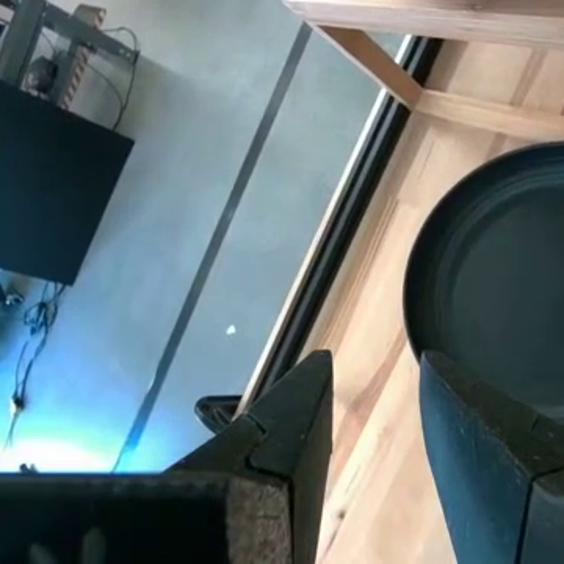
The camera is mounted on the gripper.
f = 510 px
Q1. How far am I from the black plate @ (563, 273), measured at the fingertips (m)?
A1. 0.271 metres

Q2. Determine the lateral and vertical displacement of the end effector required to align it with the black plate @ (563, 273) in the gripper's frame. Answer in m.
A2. 0.141 metres right; 0.052 metres down

